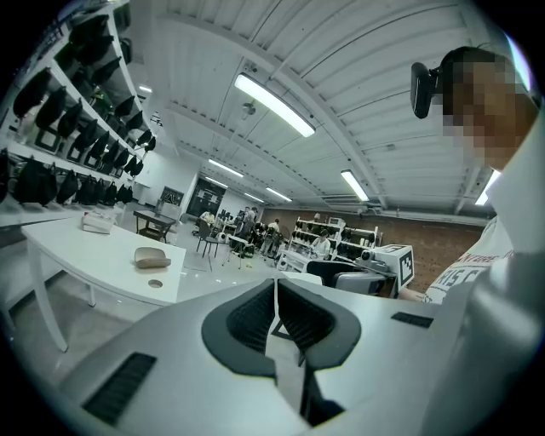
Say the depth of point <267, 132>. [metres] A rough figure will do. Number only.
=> 2.3
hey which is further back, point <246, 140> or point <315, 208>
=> point <315, 208>
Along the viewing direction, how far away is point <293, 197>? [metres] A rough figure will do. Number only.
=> 4.6
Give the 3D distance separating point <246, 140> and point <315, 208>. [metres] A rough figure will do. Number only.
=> 3.1
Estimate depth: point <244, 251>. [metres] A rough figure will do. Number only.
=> 4.0
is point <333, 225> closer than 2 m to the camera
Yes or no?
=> no
